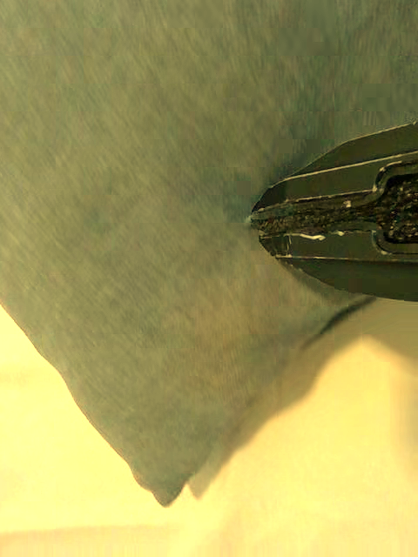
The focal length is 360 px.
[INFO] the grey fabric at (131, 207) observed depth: 0.113m.
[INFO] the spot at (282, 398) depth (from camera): 0.182m.
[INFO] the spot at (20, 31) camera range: 0.105m.
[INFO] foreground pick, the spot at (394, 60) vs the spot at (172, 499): The spot at (394, 60).
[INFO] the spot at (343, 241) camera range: 0.074m.
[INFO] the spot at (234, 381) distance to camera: 0.132m.
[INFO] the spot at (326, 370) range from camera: 0.169m.
